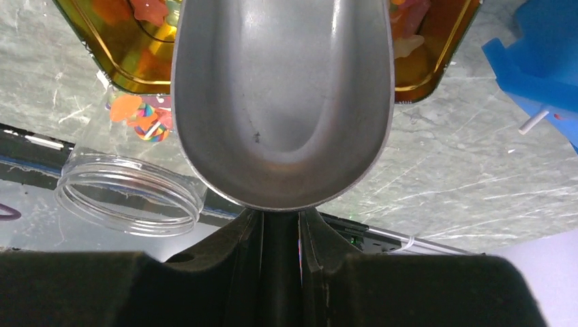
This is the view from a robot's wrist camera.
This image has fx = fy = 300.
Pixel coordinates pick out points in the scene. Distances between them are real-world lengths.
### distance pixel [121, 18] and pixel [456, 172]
12.4 in

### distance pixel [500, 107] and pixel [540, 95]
4.5 in

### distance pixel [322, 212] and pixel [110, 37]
12.6 in

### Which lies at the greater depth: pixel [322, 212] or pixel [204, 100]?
pixel [322, 212]

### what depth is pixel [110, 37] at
5.8 in

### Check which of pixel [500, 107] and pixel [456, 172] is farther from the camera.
pixel [456, 172]

